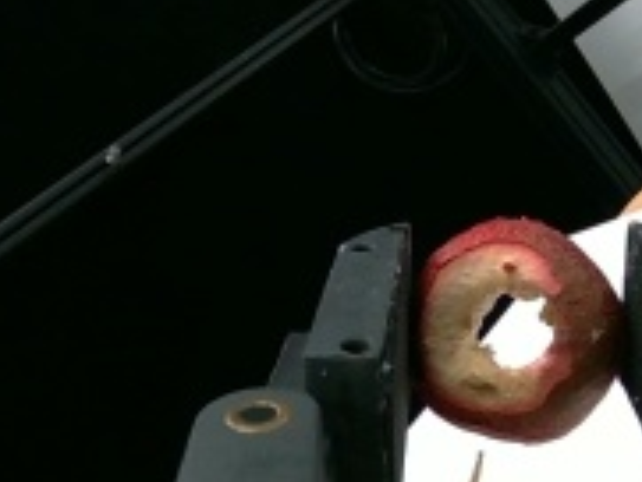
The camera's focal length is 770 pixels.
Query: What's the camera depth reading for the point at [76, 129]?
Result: 1.27 m.
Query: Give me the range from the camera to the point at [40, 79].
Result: 1.26 m.
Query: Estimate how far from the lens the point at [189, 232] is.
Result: 1.30 m.
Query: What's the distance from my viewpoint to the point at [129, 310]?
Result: 1.25 m.
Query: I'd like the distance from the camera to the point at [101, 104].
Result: 1.29 m.
